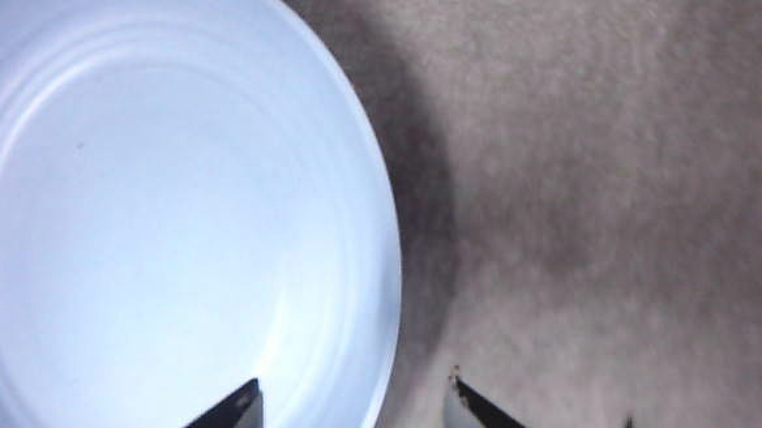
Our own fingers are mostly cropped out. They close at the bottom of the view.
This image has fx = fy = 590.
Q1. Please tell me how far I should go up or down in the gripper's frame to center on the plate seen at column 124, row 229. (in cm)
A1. 1.4 cm up

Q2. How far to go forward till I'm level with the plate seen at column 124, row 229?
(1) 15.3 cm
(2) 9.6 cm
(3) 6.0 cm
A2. 2

